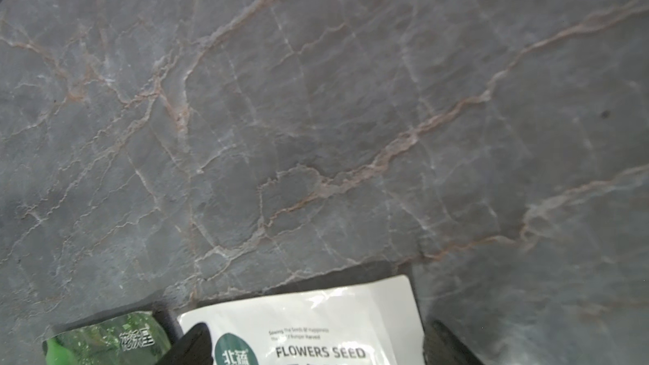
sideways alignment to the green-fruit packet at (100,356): left by 134 mm
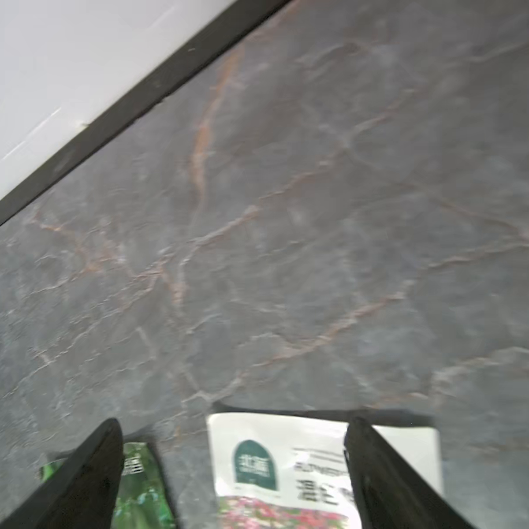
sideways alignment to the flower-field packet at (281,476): right by 23 mm
